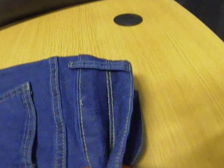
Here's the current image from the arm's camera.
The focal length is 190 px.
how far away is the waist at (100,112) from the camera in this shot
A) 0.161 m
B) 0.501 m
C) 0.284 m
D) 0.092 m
A)
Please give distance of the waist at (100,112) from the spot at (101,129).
0.017 m
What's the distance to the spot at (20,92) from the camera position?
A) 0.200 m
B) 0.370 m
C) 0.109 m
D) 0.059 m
A)
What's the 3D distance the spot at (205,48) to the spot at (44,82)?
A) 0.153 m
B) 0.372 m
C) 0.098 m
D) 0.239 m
D)
